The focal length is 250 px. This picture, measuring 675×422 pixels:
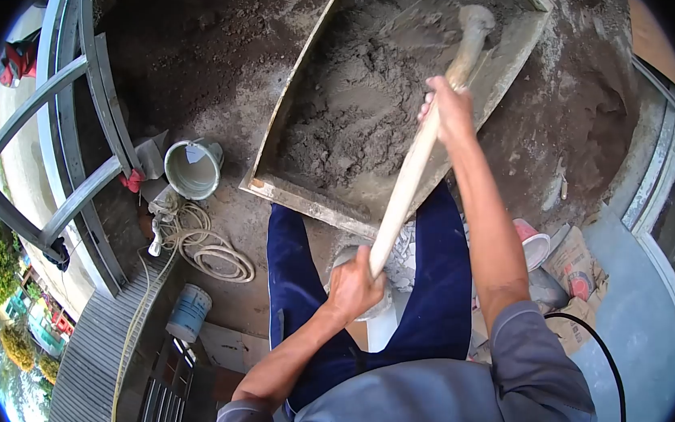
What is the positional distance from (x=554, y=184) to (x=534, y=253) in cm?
38.4

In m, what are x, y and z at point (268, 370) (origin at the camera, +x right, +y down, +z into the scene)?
(-0.119, 0.269, 0.346)

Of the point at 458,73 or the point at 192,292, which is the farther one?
the point at 192,292

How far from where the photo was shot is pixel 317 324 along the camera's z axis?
1.281ft

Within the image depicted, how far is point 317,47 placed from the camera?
0.571 m

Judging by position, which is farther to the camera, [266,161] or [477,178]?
[266,161]

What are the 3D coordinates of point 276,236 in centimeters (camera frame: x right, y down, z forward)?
(-20.3, 8.5, 80.9)

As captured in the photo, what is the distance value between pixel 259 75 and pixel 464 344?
100.7 centimetres

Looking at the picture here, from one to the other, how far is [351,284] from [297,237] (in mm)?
478

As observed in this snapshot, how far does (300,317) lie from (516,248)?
476mm

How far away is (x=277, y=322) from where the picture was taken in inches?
21.50

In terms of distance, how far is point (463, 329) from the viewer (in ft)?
1.477

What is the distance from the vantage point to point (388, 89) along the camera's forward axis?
2.060ft

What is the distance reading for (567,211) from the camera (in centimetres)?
95.3

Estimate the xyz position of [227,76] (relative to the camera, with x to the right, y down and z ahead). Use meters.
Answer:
(-0.400, -0.498, 0.743)

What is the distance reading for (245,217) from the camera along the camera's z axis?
112.0 cm

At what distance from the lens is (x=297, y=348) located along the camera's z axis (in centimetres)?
36.6

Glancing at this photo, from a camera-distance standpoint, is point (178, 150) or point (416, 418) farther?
point (178, 150)

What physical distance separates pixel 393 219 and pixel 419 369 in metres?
0.235

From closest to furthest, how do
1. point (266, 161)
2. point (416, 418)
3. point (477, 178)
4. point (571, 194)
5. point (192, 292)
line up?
point (416, 418) < point (477, 178) < point (266, 161) < point (571, 194) < point (192, 292)

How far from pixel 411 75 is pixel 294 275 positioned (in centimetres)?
65.8

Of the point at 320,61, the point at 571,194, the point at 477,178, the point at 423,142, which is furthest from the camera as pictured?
the point at 571,194

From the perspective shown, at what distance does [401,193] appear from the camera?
393 mm
